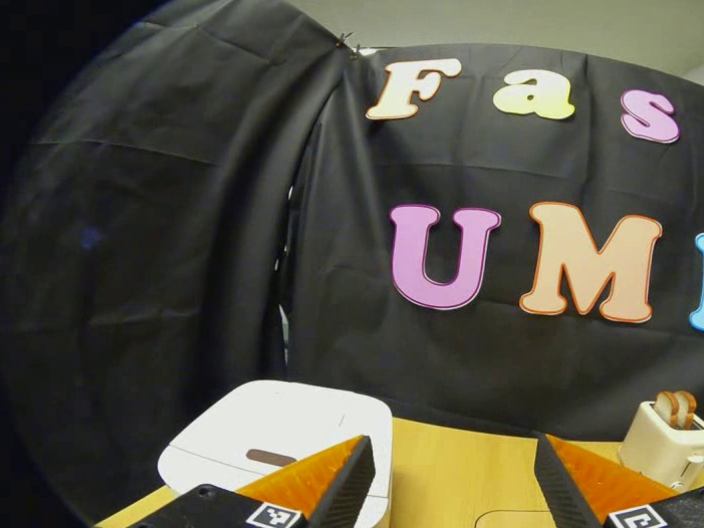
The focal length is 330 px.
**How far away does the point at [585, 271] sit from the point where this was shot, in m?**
0.551 m.

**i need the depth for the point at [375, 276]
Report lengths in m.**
0.822 m.

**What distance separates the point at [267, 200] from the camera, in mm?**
826 mm.

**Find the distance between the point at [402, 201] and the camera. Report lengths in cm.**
81.4 cm.

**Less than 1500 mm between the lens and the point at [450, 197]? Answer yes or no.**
Yes.

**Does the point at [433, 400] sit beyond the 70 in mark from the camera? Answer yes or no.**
No.

